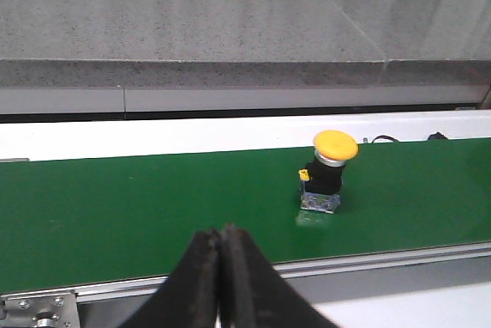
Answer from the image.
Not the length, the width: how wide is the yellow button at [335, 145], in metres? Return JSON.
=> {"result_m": 0.037}
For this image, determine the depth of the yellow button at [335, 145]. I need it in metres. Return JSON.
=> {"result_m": 0.372}
